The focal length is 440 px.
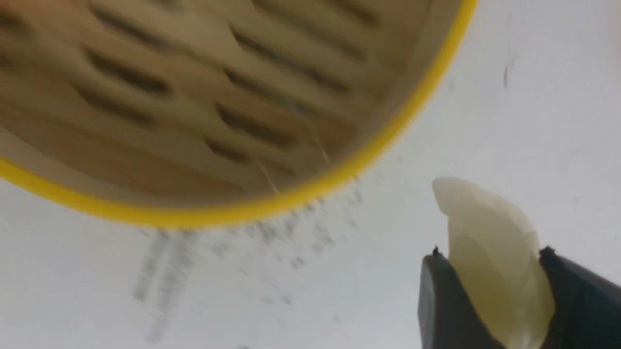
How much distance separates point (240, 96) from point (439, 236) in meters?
0.135

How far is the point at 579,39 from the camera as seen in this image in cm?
23.4

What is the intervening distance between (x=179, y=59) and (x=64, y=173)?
6.0 cm

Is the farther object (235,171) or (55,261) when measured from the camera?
(55,261)

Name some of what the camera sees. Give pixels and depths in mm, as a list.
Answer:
- glossy pale cream crescent dumpling (490, 243): 123 mm

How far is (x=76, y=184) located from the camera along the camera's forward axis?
0.154 m

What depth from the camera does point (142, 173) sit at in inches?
6.87

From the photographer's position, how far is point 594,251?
0.266 m

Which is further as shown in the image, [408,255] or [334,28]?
[408,255]

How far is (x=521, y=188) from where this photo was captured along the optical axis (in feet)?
0.815

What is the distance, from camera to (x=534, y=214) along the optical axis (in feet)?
0.831

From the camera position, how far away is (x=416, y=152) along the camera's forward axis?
0.763ft

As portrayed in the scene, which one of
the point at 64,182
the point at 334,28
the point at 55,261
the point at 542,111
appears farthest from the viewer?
the point at 542,111

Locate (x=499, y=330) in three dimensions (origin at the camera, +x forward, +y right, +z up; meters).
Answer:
(0.115, 0.047, -0.038)

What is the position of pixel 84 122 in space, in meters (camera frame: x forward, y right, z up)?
(0.171, -0.091, 0.023)

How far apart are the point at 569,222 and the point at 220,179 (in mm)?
204

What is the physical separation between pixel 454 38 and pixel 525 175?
0.408 ft

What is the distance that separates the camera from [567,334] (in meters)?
0.092
